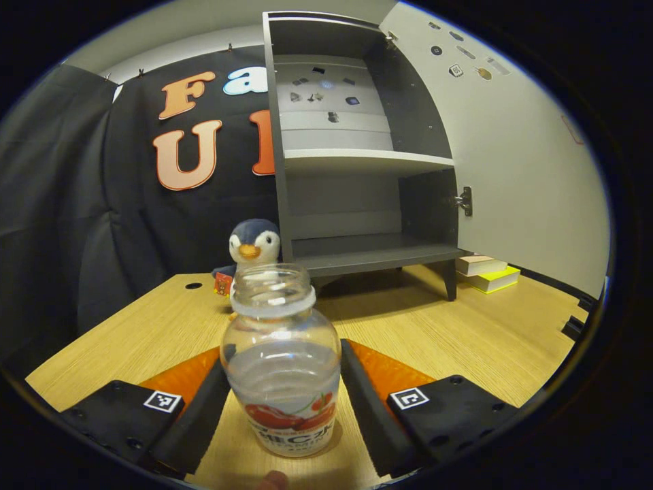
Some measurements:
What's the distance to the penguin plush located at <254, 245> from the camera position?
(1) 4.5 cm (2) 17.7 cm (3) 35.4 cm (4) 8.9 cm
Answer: 3
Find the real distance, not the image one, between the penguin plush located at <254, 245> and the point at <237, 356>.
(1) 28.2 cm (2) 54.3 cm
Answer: 1
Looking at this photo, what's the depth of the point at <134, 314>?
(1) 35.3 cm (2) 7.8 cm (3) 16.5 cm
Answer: 1
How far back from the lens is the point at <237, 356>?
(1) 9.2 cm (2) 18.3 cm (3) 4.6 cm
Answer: 1
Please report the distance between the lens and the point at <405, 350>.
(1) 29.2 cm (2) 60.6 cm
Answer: 1
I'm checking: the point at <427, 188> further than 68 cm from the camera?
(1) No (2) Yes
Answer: 1
